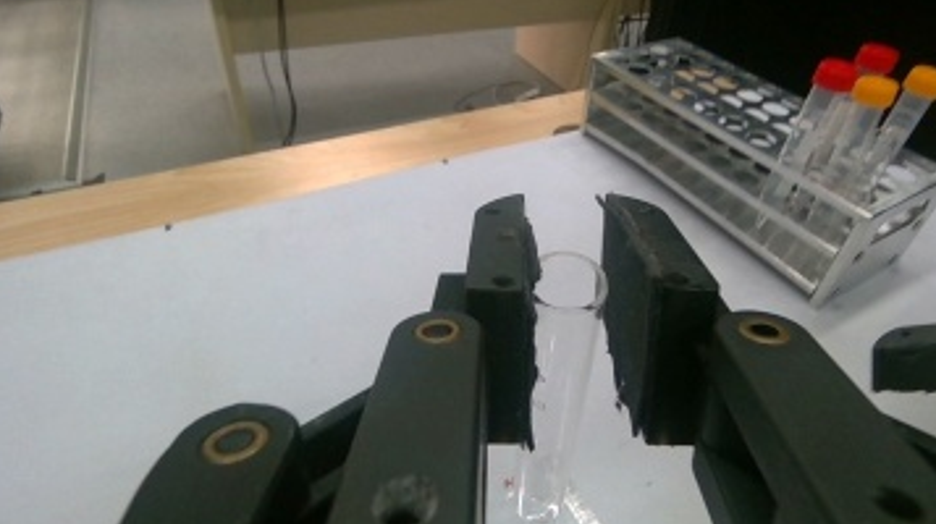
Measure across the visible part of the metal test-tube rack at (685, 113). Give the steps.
Real size ~ 25.3 cm
Edges: (588, 94), (903, 248)
Size in pixels = sqrt((903 - 588)**2 + (248 - 94)**2) = 351 px
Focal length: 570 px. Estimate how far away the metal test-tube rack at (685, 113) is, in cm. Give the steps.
Depth = focal length * real size / size in pixels = 570 * 25.3 / 351 = 41.1 cm
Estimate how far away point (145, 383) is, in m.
0.278
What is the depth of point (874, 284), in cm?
37.7
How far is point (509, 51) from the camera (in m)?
2.486
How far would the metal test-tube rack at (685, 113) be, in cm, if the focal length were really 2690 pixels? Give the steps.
Depth = focal length * real size / size in pixels = 2690 * 25.3 / 351 = 193.9 cm
